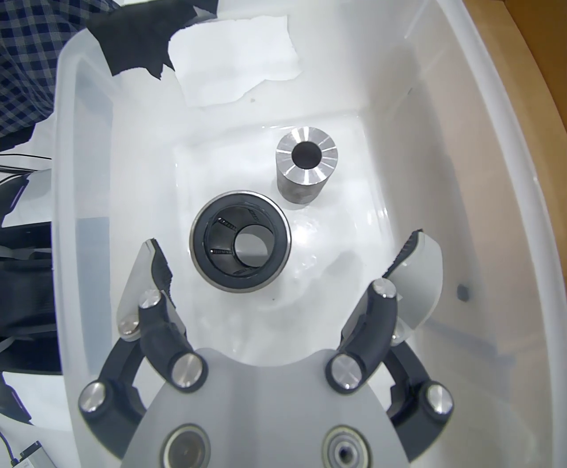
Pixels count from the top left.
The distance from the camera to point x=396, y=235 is sixteen centimetres.
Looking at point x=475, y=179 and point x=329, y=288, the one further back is point x=329, y=288.
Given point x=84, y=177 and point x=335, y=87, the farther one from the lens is point x=335, y=87.
